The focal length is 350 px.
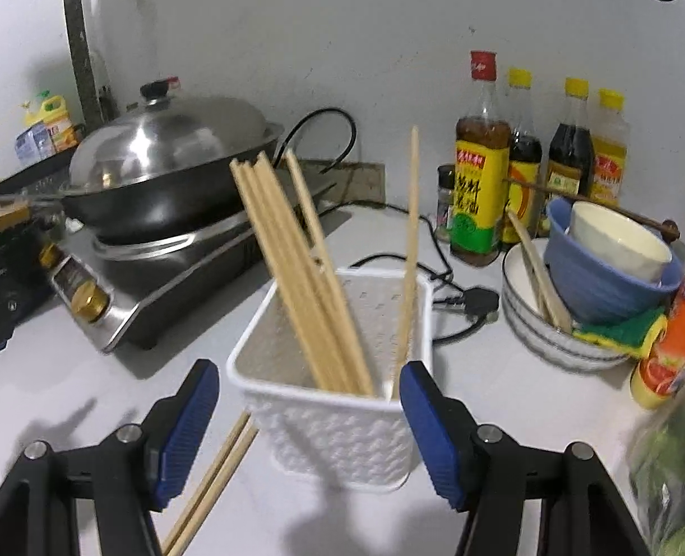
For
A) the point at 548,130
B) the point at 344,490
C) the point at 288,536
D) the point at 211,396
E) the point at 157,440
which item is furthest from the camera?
the point at 548,130

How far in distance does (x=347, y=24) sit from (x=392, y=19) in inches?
3.01

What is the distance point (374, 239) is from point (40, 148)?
964 mm

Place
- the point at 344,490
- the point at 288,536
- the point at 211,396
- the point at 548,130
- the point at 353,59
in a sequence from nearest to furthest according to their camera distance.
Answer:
the point at 211,396
the point at 288,536
the point at 344,490
the point at 548,130
the point at 353,59

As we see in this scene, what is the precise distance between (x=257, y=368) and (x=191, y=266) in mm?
175

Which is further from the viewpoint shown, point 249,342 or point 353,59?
point 353,59

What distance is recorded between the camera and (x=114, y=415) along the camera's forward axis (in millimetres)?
257

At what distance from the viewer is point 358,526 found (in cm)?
18.6

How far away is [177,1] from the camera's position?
52.2cm

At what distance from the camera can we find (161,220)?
33.1cm

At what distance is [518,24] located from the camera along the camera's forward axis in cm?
32.1

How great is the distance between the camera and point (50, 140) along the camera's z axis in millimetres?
665

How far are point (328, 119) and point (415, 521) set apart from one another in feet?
1.885

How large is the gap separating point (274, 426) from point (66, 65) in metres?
1.297

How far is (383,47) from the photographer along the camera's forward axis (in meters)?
0.437

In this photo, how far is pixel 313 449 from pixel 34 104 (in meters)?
1.186

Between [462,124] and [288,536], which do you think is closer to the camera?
[288,536]

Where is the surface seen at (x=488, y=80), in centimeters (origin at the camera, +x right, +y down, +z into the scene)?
(16.7, -21.4, 30.9)

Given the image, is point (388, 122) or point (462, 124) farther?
point (388, 122)

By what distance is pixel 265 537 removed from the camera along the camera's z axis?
179mm

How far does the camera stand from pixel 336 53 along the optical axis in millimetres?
474

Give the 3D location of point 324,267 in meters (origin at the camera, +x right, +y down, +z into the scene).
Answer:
(-0.012, -0.007, 0.222)

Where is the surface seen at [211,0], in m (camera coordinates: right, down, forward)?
(-0.252, -0.574, 0.496)
